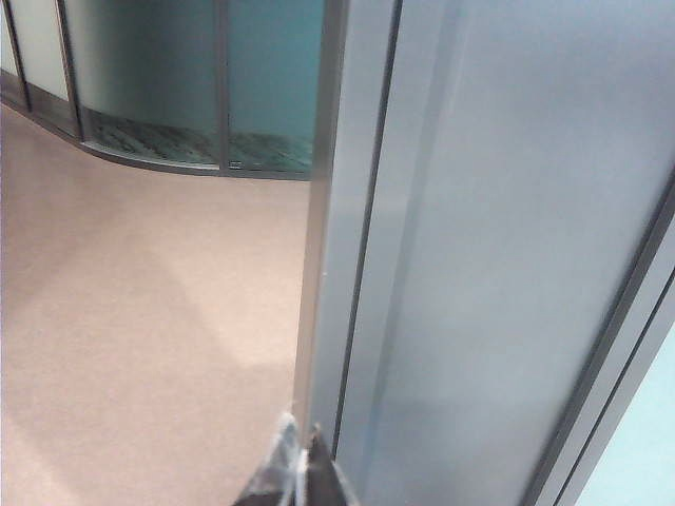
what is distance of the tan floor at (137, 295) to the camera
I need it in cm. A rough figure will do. Around 174 centimeters.
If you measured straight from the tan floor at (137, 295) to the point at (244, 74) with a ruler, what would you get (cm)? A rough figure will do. Around 157 centimeters.
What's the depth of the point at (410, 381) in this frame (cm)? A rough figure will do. Around 40 centimeters.
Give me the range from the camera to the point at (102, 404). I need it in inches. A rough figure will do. Around 51 inches.
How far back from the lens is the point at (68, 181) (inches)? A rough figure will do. Around 99 inches.
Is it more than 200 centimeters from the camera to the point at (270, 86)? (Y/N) Y.
